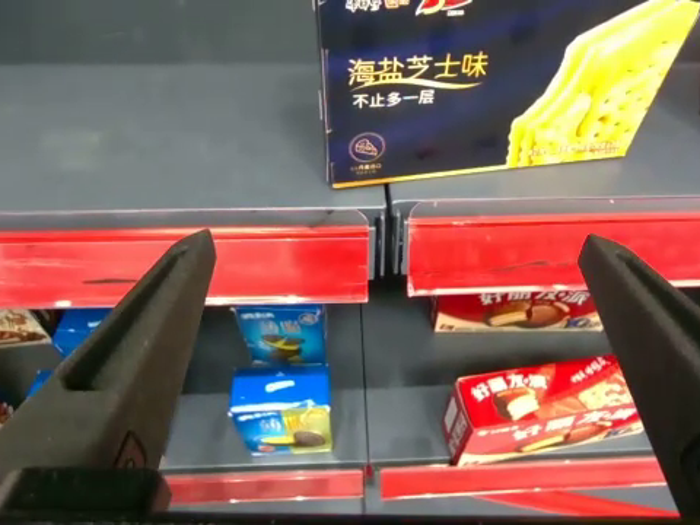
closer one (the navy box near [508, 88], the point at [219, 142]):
The navy box near [508, 88]
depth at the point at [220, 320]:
25.1 in
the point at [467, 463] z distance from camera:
20.7 in
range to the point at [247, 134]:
10.6 in
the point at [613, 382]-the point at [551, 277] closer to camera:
The point at [551, 277]
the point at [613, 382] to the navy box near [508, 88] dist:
14.9 in
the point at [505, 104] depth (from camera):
8.3 in
